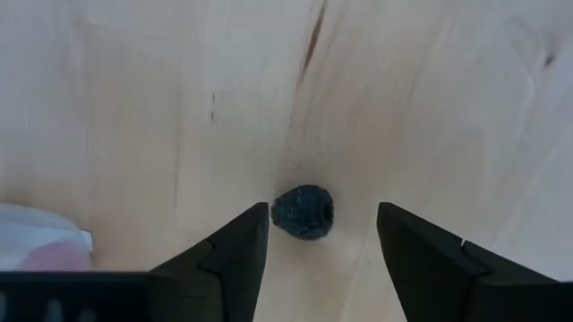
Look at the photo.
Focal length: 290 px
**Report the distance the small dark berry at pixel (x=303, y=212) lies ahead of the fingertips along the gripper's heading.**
0.3 inches.

